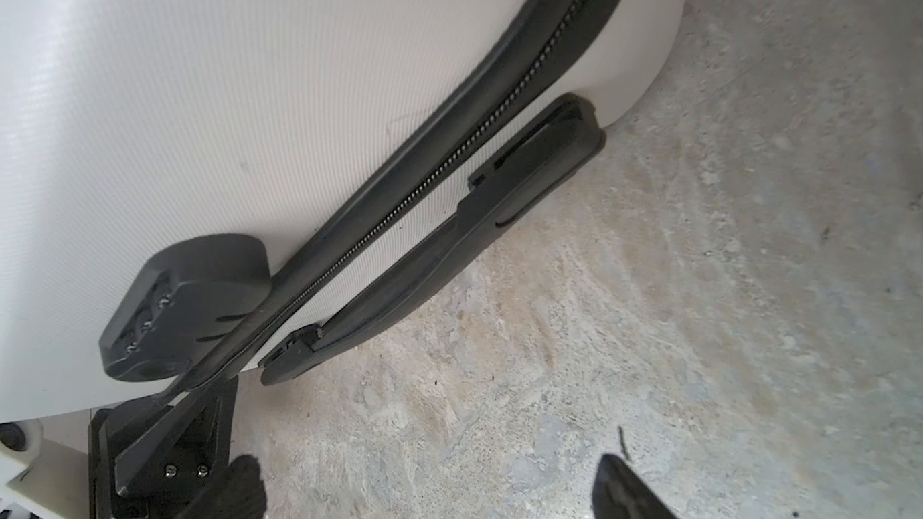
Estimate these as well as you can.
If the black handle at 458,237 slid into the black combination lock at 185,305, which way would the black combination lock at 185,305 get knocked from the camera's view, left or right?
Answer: Left
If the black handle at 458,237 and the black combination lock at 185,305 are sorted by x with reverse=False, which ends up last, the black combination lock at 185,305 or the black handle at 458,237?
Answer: The black handle
